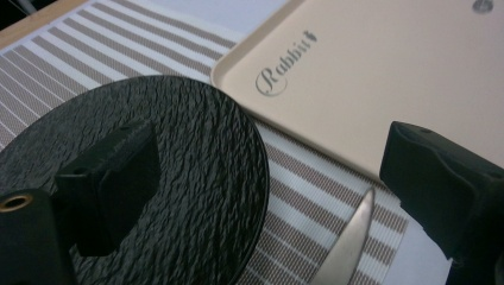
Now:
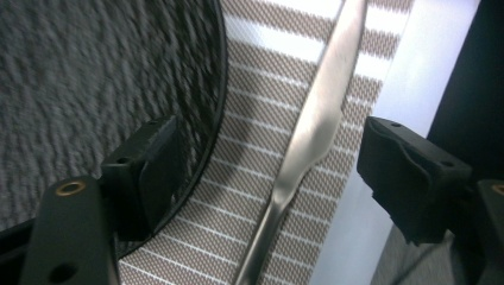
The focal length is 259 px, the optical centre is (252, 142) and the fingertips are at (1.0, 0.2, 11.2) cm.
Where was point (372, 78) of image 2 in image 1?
[372, 279]
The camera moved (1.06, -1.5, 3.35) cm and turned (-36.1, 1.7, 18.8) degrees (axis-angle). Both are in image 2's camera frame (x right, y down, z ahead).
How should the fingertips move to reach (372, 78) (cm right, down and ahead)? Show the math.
In image 1: (372, 279)
Lens distortion: small, but the parallax is too slight for a reliable depth
Depth ≈ 12.7 cm
Right of the camera = (x − centre x) × depth ÷ focal length = (372 − 252) × 12.7 ÷ 259 = 5.9 cm
Down from the camera = (y − centre y) × depth ÷ focal length = (78 − 142) × 12.7 ÷ 259 = -3.1 cm
Offset = (right, down, depth) − fingertips = (5.9, -3.1, 12.7) − (1.0, 0.2, 11.2) = (4.9, -3.3, 1.5) cm
Would the fingertips close on that exact spot? no
